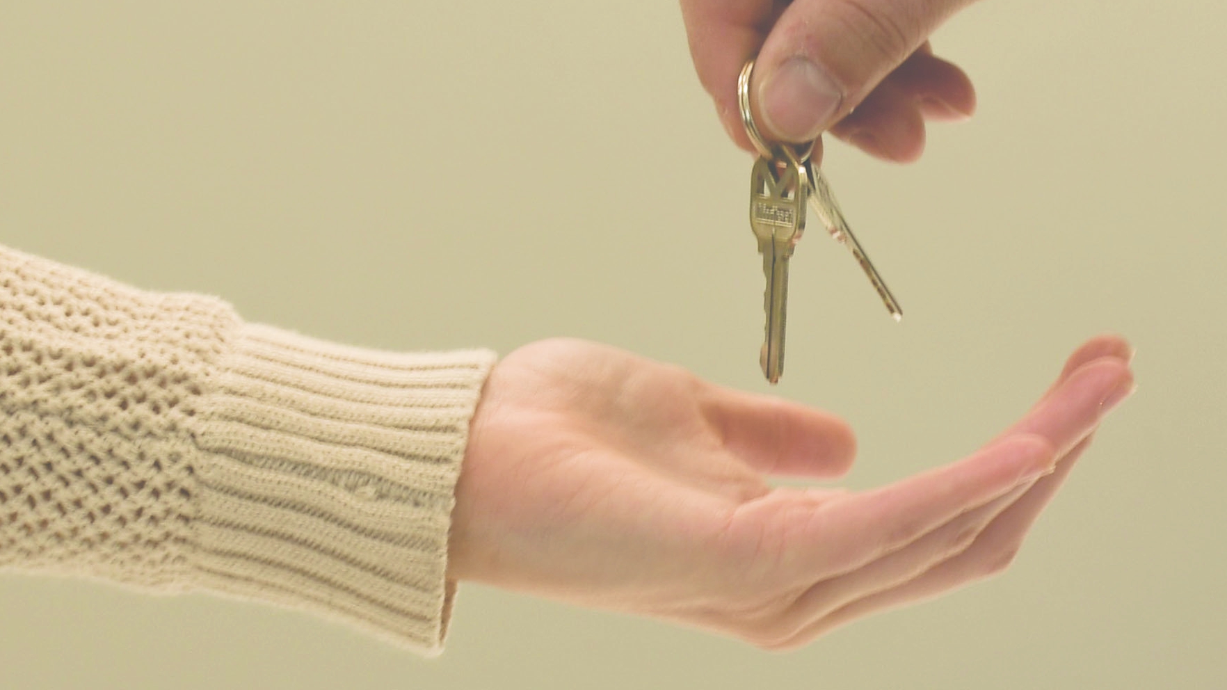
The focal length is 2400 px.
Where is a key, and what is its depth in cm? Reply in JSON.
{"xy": [776, 247], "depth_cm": 61.8}
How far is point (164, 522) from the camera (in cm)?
66.1
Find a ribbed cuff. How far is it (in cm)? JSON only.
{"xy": [334, 478], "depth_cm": 66.4}
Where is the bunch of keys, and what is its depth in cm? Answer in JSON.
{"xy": [791, 219], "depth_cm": 60.4}
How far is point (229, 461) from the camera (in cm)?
66.3
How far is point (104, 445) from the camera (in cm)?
65.9
